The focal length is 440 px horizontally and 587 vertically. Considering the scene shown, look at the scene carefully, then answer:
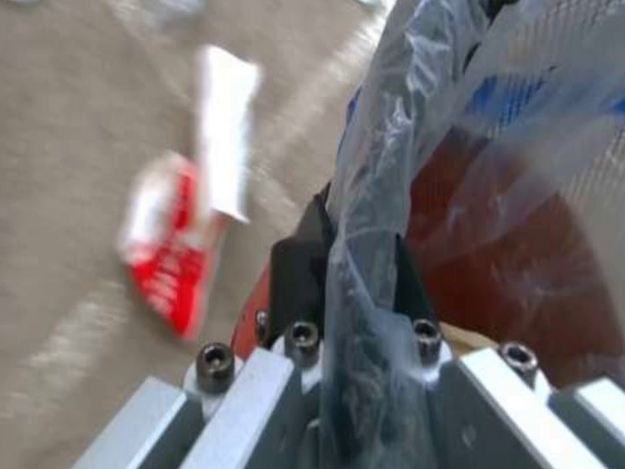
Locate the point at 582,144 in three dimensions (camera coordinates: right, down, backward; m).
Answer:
(0.109, -0.027, -0.177)

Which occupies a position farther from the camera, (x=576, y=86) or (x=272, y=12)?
(x=272, y=12)

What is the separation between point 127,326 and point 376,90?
0.401 meters

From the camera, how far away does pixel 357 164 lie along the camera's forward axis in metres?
0.108

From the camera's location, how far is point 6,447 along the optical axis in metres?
0.355

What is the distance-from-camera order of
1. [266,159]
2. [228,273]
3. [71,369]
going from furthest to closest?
[266,159] → [228,273] → [71,369]

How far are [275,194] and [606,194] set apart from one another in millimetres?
454

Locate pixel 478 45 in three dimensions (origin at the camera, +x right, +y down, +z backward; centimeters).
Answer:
(4.8, -4.1, -12.7)

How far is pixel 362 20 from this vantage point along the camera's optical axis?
0.876 metres

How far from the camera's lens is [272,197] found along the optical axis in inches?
23.55

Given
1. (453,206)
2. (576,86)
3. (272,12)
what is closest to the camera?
(576,86)

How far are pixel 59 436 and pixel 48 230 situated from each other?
0.510 feet

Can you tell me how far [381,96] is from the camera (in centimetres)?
11.0

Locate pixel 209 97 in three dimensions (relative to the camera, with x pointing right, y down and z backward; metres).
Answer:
(-0.127, -0.127, -0.531)

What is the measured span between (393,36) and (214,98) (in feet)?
1.450

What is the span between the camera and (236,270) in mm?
528

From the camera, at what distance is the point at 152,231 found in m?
0.441

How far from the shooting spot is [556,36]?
15.0cm

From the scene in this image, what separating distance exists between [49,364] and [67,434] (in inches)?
2.04

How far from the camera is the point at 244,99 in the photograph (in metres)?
0.542

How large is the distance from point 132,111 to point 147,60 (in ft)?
0.234

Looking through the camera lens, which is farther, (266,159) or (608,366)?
(266,159)

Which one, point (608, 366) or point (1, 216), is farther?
point (1, 216)
